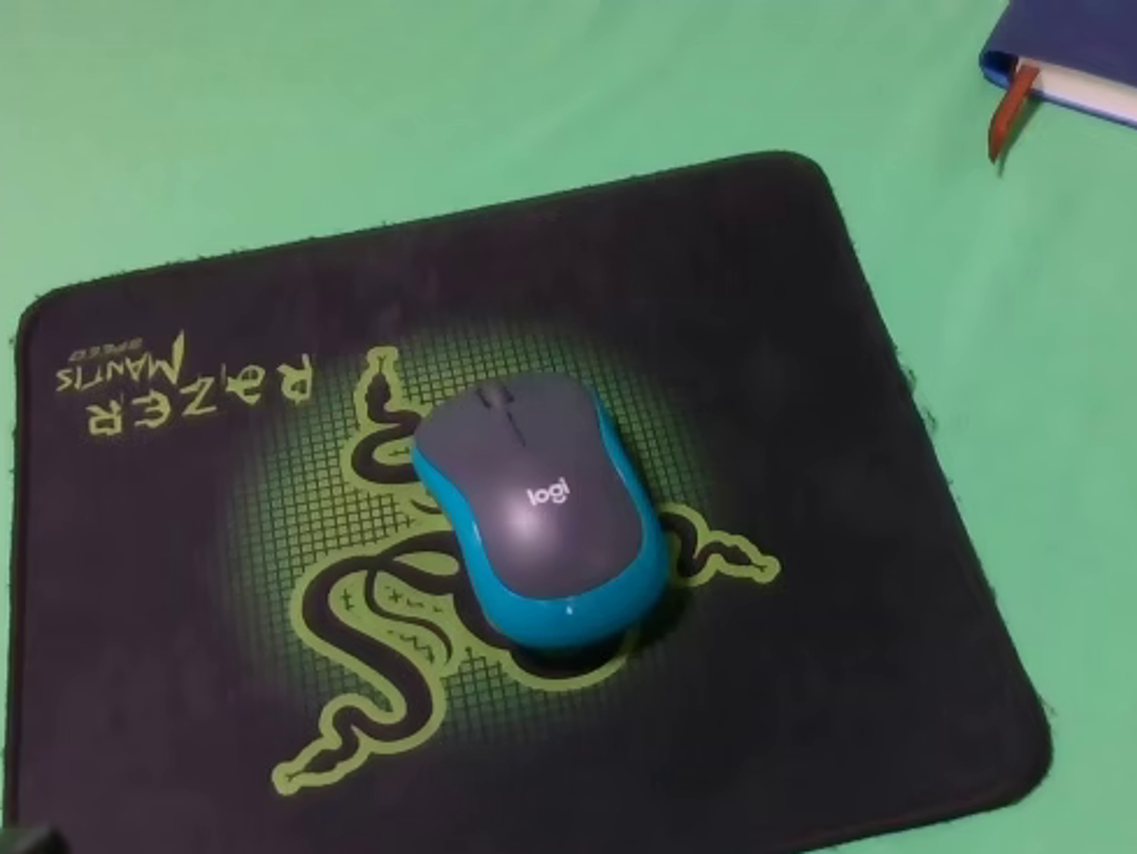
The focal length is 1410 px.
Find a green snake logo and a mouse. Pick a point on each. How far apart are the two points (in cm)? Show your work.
Green snake logo: pixel (384, 606), depth ~ 39.1 cm
Mouse: pixel (524, 466), depth ~ 37.0 cm
Difference in the image plane ~ 5.5 cm
Depth difference = 39.1 - 37.0 = 2.1 cm
Distance = sqrt(difference in the image plane**2 + depth difference**2) = sqrt(5.5**2 + 2.1**2) = 5.9 cm
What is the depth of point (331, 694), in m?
0.378
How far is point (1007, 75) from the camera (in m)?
0.477
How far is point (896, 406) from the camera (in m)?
0.418
